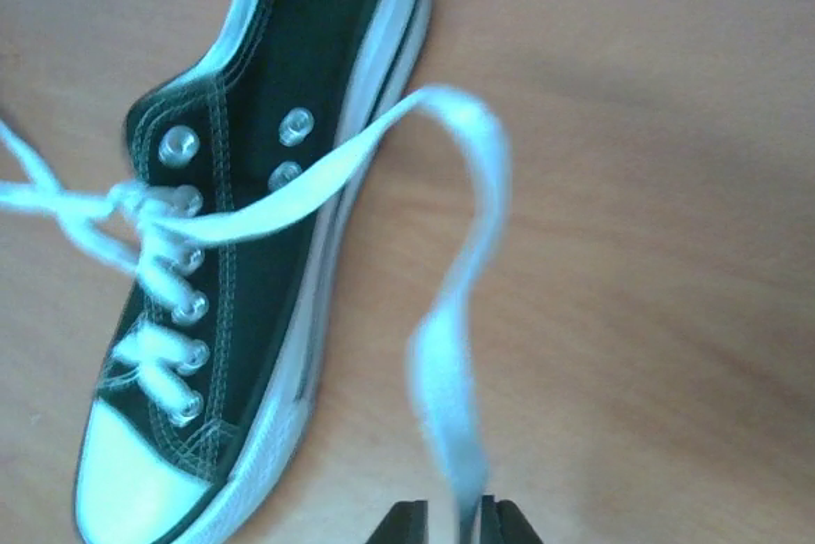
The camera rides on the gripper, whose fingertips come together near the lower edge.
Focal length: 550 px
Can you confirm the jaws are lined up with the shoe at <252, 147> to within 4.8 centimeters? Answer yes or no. No
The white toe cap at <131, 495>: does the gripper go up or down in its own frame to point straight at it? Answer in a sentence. In the gripper's frame, pointing straight at the white toe cap at <131, 495> requires the gripper to move down.
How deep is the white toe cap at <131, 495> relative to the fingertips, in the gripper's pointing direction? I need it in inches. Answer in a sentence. Projected onto the approach axis, the distance from the fingertips to the white toe cap at <131, 495> comes to 2.7 inches.
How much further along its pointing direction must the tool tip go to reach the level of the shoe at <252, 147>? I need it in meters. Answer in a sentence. Along where the gripper points, the separation between its tips and the shoe at <252, 147> is 0.115 meters.
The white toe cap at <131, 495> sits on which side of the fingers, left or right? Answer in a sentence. In the photo, the white toe cap at <131, 495> is found to the left of the gripper.
